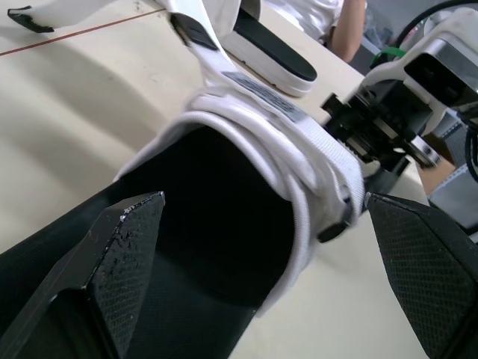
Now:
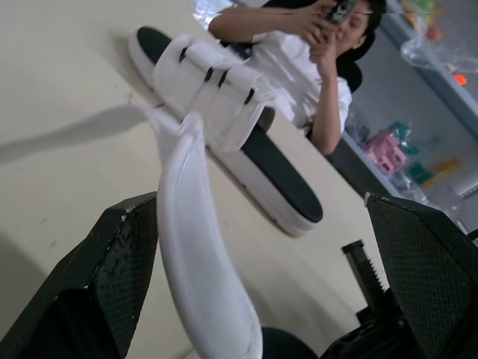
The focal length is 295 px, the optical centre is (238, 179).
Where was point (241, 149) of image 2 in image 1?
[234, 29]
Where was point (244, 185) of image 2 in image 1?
[243, 61]
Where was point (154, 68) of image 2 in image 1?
out of view
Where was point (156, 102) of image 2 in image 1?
[159, 7]
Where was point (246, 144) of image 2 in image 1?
[238, 25]
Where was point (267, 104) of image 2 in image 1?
out of view
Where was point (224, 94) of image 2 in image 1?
out of view
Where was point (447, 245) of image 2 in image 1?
on the gripper
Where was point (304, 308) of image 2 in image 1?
hidden
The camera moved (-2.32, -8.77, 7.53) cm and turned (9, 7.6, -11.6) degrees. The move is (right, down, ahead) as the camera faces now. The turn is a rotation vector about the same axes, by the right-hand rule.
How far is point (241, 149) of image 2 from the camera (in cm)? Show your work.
In image 1: (234, 29)
Lens distortion: small
With the camera's turn undone = (234, 29) rotated by (-9, -7.6, 11.6) degrees = (220, 81)
Disparity in y = 81 - 149 = -68 px
Pixels from centre = 81 - 179 = -98 px
Depth = (focal length * move down - pixels from centre * move ahead) / disparity = (295 * (-8.77) - (-98) * 7.53) / (-68) = (-2587.15 - (-737.94)) / (-68) = -1849.21 / (-68) = 27.2 cm
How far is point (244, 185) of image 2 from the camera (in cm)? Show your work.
In image 1: (243, 61)
Lens distortion: small
With the camera's turn undone = (243, 61) rotated by (-9, -7.6, 11.6) degrees = (223, 111)
Disparity in y = 111 - 185 = -74 px
Pixels from centre = 111 - 179 = -68 px
Depth = (focal length * move down - pixels from centre * move ahead) / disparity = (295 * (-8.77) - (-68) * 7.53) / (-74) = (-2587.15 - (-512.04)) / (-74) = -2075.11 / (-74) = 28.0 cm
